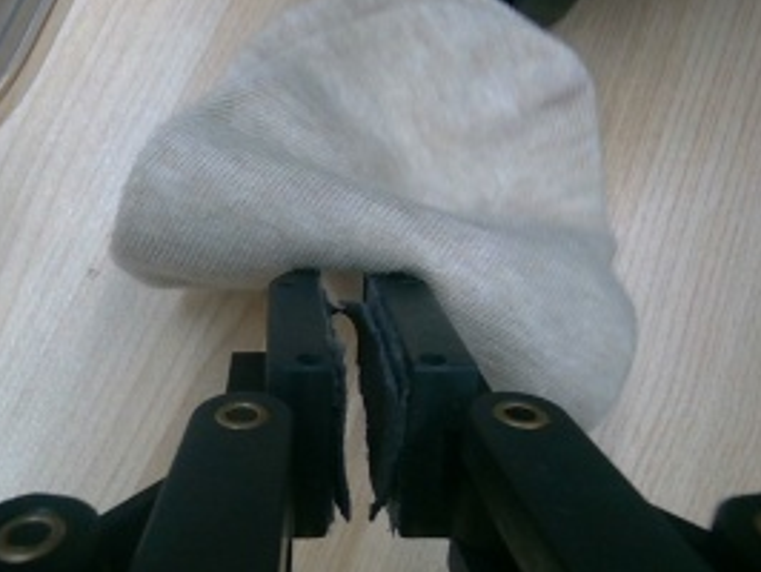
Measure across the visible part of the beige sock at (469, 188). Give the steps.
Physical size: about 8.3 cm
Endpoints: (205, 100), (614, 237)
Size in the image = sqrt((614 - 205)^2 + (237 - 100)^2) = 431 px
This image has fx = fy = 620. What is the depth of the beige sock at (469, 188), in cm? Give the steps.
Depth = focal length * physical size / size in the image = 620 * 8.3 / 431 = 11.9 cm
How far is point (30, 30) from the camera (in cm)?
15.0
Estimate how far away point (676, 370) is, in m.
0.134
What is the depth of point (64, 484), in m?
0.132
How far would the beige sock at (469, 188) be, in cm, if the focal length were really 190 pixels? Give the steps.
Depth = focal length * physical size / size in the image = 190 * 8.3 / 431 = 3.7 cm
